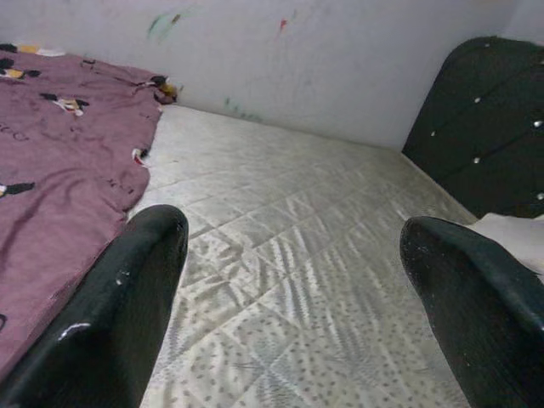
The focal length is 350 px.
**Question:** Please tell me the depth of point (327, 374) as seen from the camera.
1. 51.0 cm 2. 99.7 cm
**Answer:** 1

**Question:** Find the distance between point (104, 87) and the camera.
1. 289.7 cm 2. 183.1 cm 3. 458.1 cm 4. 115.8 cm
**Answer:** 4

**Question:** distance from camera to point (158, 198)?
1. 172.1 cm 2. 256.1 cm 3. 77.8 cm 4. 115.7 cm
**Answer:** 3

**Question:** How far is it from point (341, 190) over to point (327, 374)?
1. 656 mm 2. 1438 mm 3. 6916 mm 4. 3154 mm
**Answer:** 1

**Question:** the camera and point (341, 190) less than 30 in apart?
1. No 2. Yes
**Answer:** 1

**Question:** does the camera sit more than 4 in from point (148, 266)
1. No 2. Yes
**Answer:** 1

